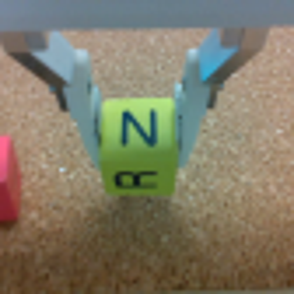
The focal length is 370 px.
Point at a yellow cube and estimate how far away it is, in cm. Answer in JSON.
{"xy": [138, 145], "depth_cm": 19.0}
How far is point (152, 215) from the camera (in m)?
0.219
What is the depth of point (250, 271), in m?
0.198
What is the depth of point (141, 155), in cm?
19.1
